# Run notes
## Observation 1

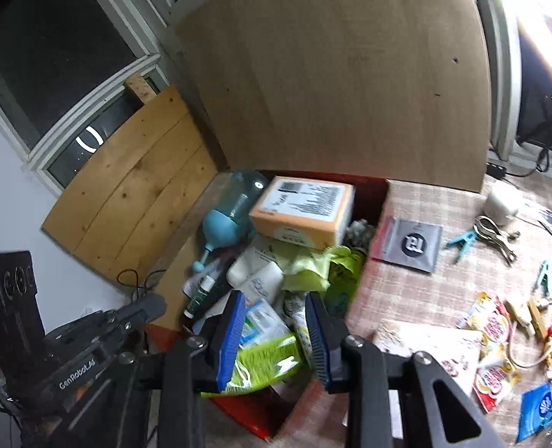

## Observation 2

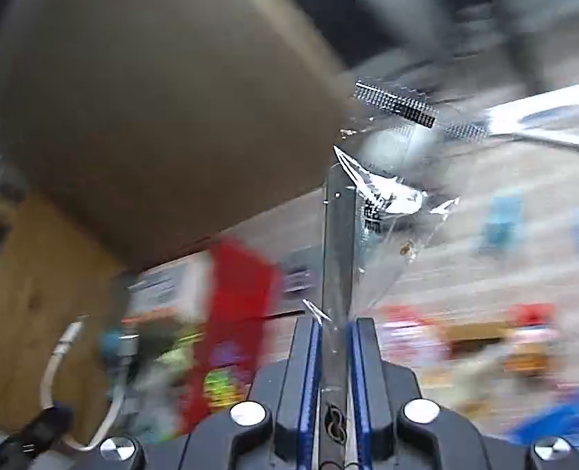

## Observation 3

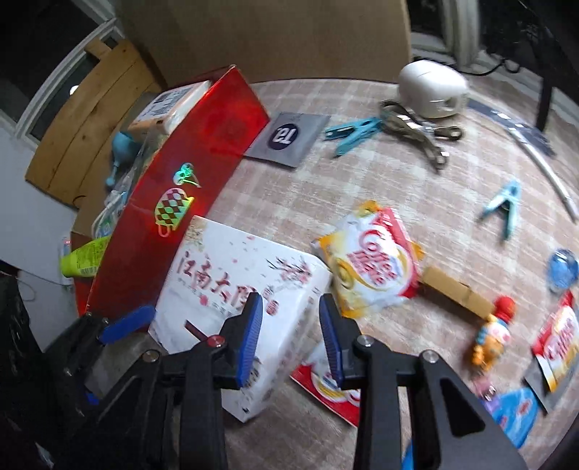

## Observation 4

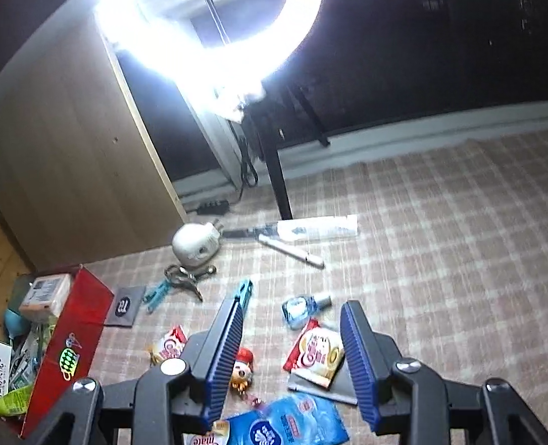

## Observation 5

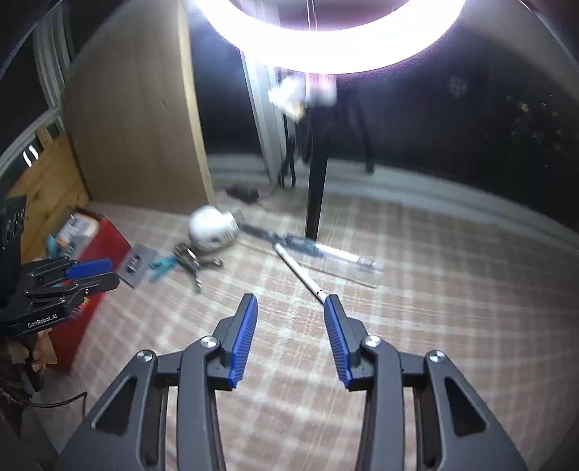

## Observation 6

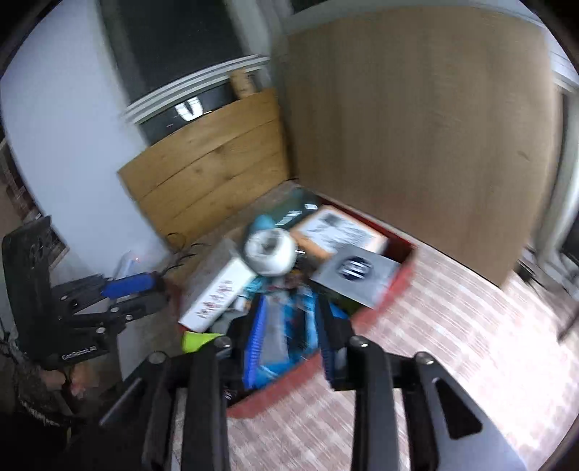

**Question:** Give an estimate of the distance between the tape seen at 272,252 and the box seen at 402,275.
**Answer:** Roughly 16.2 centimetres in a straight line.

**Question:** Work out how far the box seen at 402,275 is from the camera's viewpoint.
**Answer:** 24.4 centimetres.

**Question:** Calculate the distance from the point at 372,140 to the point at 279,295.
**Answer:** My estimate is 30.9 centimetres.

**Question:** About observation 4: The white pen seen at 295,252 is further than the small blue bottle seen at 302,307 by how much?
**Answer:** The white pen seen at 295,252 is 6.4 centimetres farther back.

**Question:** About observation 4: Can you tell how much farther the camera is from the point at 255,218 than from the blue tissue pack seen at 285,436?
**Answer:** It's 24.7 centimetres deeper.

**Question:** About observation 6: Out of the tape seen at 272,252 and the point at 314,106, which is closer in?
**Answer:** The tape seen at 272,252 is nearer.

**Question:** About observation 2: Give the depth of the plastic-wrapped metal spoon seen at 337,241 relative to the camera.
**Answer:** Maybe 13.0 centimetres.

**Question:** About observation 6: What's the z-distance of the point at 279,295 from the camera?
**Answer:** Looks like 26.8 centimetres.

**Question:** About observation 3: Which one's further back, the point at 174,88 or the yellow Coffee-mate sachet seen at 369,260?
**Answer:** That's the point at 174,88.

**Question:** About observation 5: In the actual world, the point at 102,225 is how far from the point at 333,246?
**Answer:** The distance is about 35.9 centimetres.

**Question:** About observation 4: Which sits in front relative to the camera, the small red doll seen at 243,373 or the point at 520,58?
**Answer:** Pretty sure it's the small red doll seen at 243,373.

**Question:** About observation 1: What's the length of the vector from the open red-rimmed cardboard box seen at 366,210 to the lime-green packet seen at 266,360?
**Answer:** Best guess: 22.3 centimetres.

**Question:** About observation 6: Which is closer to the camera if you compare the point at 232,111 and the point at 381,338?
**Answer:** The point at 381,338 is nearer.

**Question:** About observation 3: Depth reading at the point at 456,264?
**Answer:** Its depth is about 12.2 centimetres.

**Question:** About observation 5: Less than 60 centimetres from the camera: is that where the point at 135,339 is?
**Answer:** yes

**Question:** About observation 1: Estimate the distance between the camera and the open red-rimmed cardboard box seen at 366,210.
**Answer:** 30.2 centimetres or so.

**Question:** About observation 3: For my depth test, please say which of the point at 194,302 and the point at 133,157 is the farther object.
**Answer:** That's the point at 133,157.

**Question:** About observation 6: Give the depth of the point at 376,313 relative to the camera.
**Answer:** 25.7 centimetres or so.

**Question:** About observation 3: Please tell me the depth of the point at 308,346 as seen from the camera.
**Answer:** 14.4 centimetres from the camera.

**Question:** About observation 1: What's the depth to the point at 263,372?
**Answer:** 19.6 centimetres from the camera.

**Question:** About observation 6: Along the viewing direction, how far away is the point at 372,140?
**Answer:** Its depth is about 35.4 centimetres.

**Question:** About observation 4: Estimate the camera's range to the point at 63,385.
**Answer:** 33.2 centimetres, roughly.

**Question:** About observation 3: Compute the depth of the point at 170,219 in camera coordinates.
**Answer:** Around 19.1 centimetres.

